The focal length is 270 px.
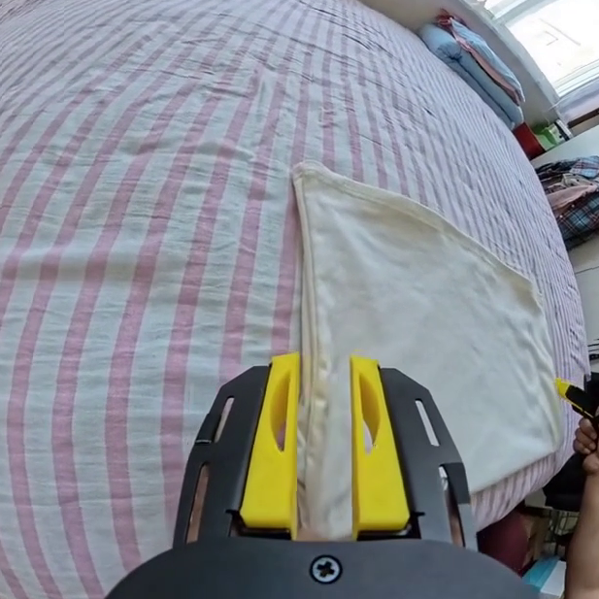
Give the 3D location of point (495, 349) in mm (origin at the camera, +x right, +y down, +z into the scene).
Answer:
(462, 99, 534)

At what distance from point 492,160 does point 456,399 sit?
1294mm

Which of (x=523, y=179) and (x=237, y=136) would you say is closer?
(x=237, y=136)

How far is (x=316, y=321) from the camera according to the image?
0.352m

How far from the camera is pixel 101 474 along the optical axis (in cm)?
20.2

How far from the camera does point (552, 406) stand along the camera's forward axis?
594mm

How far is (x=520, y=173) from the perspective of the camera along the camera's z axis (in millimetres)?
1351

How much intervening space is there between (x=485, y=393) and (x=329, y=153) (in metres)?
0.590

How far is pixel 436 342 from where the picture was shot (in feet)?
1.458

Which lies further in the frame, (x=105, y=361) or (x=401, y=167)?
(x=401, y=167)

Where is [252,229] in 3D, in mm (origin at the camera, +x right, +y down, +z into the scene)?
(-66, -100, 386)

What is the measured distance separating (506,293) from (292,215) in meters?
0.617

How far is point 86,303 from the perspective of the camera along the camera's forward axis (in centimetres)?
26.6

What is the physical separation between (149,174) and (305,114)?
14.69 inches

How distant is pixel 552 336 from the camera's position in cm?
81.6

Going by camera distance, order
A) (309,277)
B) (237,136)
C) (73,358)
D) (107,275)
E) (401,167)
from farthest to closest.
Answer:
(401,167), (237,136), (309,277), (107,275), (73,358)

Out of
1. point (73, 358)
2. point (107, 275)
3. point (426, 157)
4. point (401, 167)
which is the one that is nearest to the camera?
point (73, 358)

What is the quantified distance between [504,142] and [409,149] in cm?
149.4

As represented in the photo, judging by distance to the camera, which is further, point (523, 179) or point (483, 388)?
point (523, 179)

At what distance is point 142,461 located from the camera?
22.6 centimetres

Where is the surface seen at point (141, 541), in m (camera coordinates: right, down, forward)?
(-0.183, 0.249, 0.188)

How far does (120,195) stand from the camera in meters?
0.321

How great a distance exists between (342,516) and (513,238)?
3.619 ft
